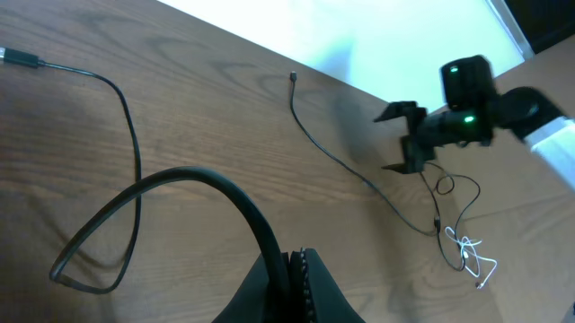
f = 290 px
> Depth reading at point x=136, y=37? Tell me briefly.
Close to 17.3 inches.
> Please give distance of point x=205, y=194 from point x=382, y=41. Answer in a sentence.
It comes to 22.3 inches.
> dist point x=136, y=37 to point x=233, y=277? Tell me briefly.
approx 15.0 inches
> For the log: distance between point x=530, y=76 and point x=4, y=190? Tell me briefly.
Best guess: 48.5 inches.
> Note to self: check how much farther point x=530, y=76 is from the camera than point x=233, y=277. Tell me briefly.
About 20.1 inches.
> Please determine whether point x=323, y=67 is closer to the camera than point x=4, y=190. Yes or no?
No.
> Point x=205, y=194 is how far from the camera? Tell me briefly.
Roughly 16.1 inches from the viewpoint.
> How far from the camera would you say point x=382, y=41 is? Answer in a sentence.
Point x=382, y=41 sits about 27.8 inches away.
